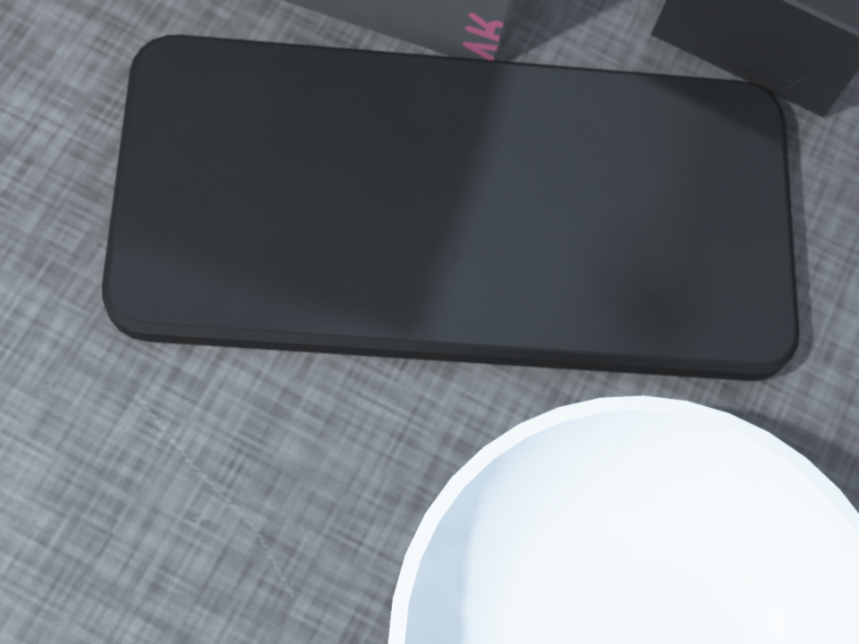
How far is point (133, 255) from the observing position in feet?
0.986

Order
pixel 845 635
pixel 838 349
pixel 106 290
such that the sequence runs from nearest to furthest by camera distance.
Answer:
pixel 845 635, pixel 106 290, pixel 838 349

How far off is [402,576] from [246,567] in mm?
42

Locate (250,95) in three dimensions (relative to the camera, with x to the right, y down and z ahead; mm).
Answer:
(-41, -52, 317)

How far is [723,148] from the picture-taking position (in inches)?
12.78

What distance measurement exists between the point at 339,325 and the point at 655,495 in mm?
76

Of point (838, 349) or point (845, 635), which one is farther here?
point (838, 349)

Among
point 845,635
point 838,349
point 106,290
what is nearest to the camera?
point 845,635

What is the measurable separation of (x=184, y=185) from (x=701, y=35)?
128 mm

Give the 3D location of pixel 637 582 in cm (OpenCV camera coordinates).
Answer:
(4.3, 5.4, 29.0)

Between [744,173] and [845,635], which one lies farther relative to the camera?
[744,173]

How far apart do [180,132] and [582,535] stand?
12.6 centimetres

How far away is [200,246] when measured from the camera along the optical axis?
303 mm

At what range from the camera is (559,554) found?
0.290 meters

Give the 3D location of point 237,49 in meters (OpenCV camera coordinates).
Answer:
(-0.044, -0.063, 0.321)

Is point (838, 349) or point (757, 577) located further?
point (838, 349)

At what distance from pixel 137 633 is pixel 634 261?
5.27 inches

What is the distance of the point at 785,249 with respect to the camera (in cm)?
31.7

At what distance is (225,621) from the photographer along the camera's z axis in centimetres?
28.3

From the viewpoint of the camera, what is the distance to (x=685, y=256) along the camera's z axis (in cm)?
31.3

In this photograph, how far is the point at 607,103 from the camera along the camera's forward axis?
326 millimetres

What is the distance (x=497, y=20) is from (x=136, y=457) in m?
0.126

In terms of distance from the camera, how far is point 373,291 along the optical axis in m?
0.303
